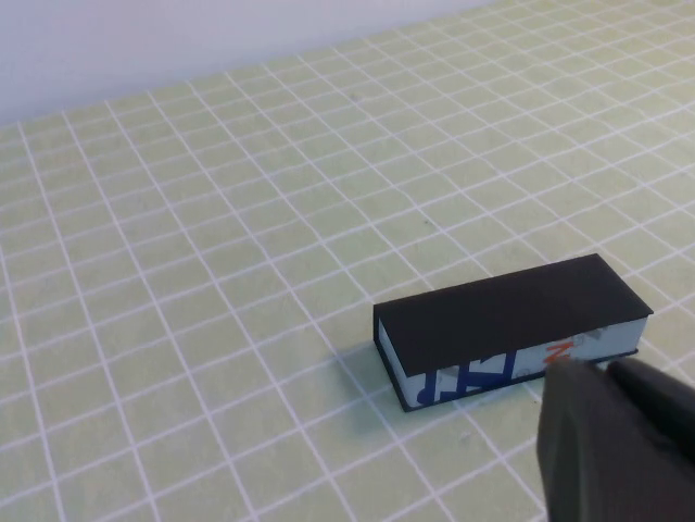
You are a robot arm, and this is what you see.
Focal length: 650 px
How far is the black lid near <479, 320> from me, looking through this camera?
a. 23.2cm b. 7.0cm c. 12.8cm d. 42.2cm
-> d
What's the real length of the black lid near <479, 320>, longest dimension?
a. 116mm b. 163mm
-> b
